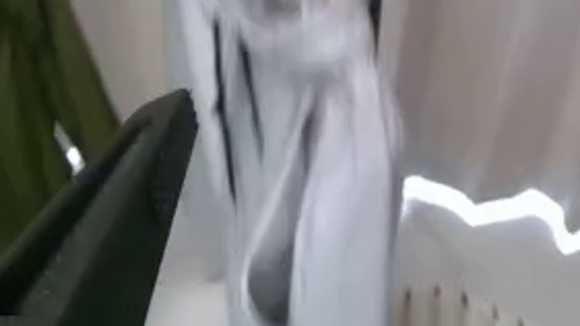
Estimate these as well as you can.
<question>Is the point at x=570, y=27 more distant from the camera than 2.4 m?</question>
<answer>no</answer>
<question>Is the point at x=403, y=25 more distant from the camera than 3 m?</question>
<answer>no</answer>
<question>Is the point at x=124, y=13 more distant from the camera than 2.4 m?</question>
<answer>no</answer>
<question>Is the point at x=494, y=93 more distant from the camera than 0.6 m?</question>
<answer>yes</answer>
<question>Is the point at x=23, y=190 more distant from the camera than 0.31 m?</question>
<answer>yes</answer>
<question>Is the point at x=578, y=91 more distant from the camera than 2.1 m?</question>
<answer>no</answer>
